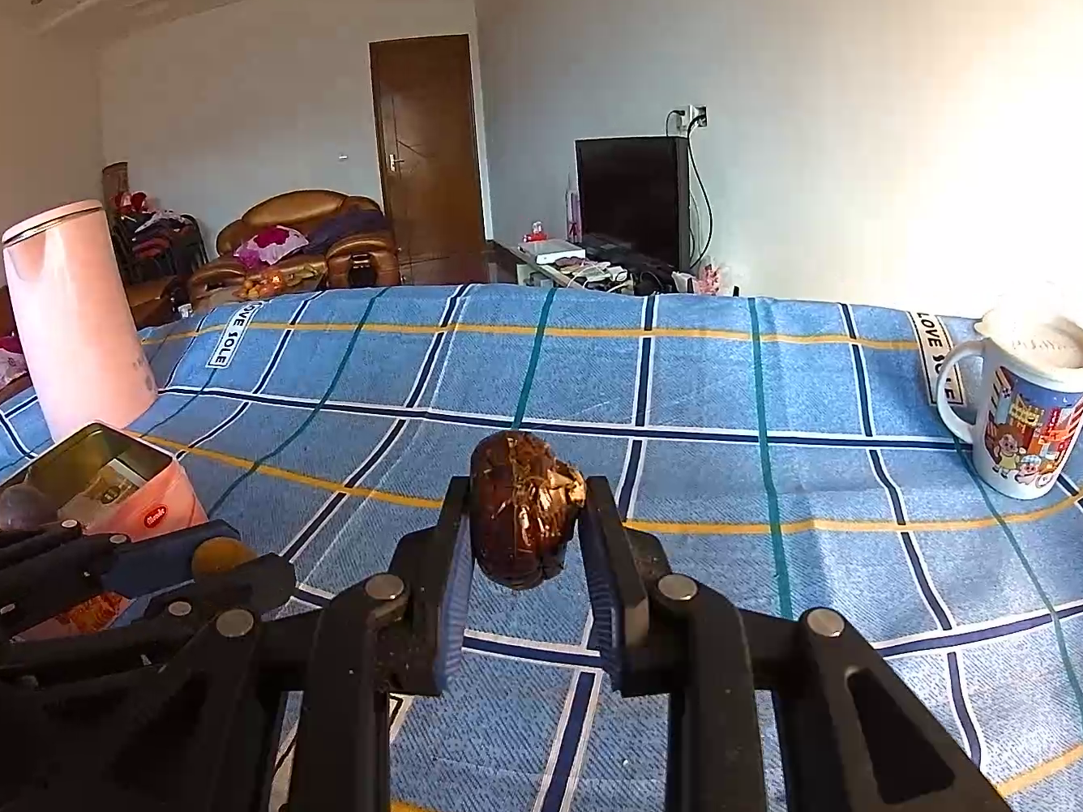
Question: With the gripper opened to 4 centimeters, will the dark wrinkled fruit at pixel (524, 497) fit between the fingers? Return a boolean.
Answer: True

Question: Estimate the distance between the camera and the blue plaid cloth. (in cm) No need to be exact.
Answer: About 28 centimeters from the camera.

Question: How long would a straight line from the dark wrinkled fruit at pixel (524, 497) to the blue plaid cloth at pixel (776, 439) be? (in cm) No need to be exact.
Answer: About 23 centimeters apart.

